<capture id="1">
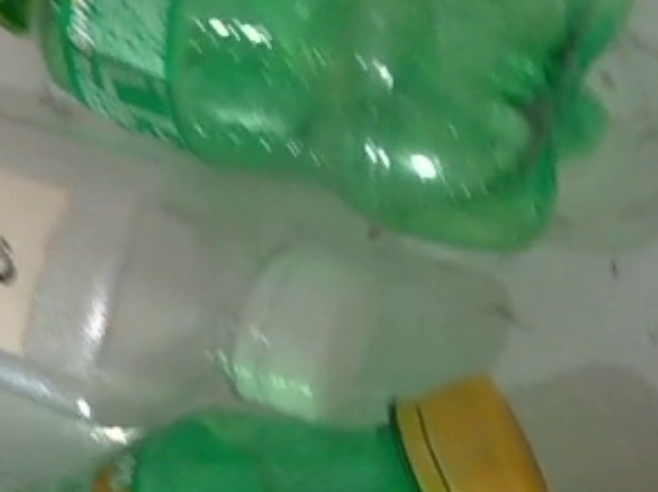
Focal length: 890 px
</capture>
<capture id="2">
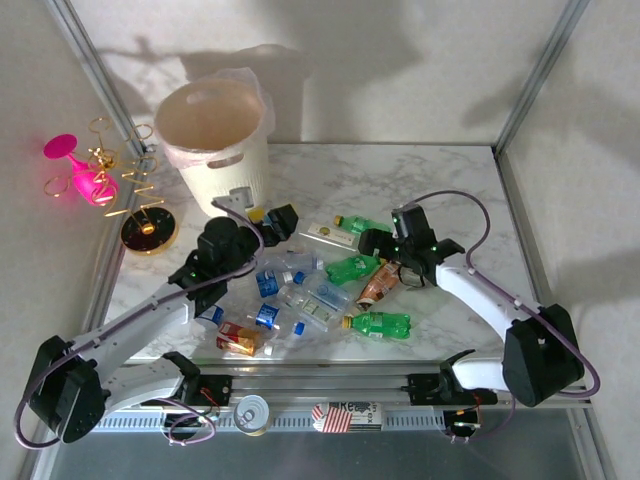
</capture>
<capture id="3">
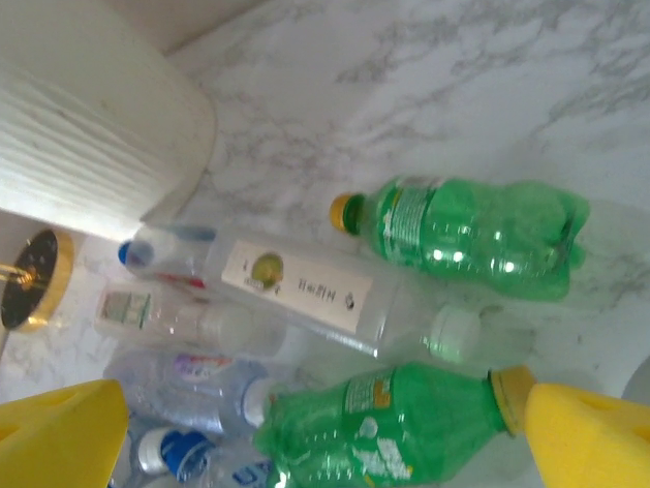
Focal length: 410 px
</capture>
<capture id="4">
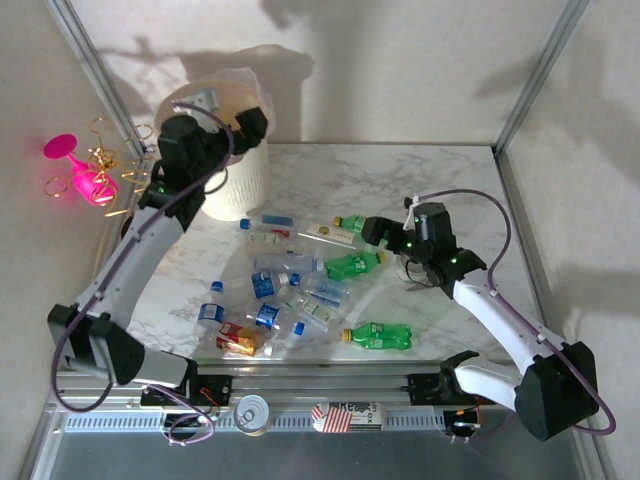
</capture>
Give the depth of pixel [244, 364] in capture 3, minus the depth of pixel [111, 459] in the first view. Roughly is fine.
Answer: 13 centimeters
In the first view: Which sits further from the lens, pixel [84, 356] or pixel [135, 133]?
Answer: pixel [135, 133]
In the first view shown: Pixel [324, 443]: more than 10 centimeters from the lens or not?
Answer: yes
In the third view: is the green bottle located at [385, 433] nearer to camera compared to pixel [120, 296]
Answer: yes
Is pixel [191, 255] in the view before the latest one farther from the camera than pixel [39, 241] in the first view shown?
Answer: yes
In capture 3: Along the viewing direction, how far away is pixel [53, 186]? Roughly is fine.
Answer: 37 centimeters
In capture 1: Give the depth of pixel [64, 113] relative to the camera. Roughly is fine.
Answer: 24 centimeters
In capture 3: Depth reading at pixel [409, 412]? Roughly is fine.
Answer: 20 centimeters
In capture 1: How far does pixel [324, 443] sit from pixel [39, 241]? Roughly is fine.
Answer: 7 centimeters
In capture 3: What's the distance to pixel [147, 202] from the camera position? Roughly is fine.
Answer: 43 centimeters
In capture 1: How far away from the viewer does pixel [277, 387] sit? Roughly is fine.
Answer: 17 centimeters
